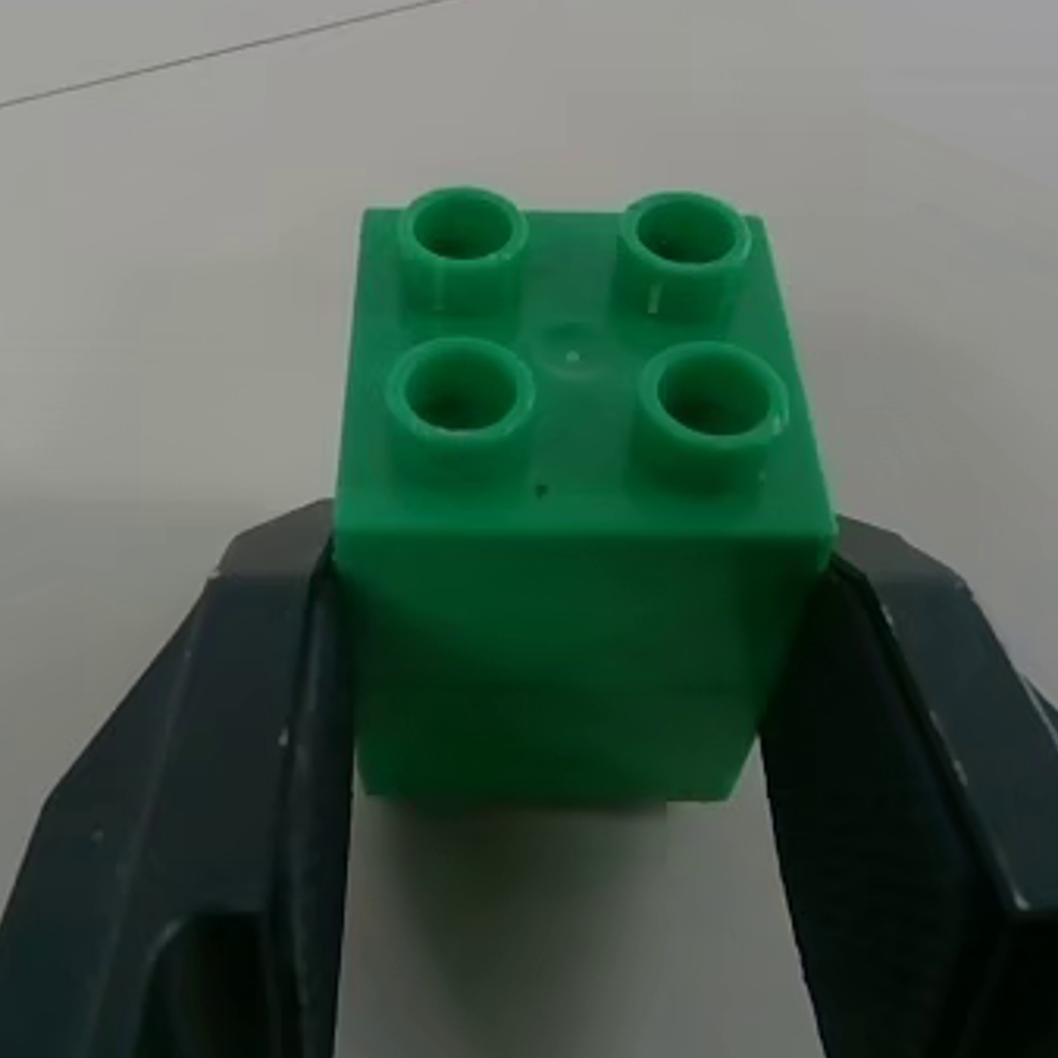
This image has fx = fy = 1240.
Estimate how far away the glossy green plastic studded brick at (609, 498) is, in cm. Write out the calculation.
Physical size ≈ 3.1 cm
Edge pixels: (336, 494), (831, 502)
Size in pixels = sqrt((831 - 336)^2 + (502 - 494)^2) = 495 px
Distance = focal length * physical size / size in pixels = 1240 * 3.1 / 495 = 7.8 cm
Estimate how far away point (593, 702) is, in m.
0.091
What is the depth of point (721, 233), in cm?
9.1
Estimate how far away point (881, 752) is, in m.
0.069
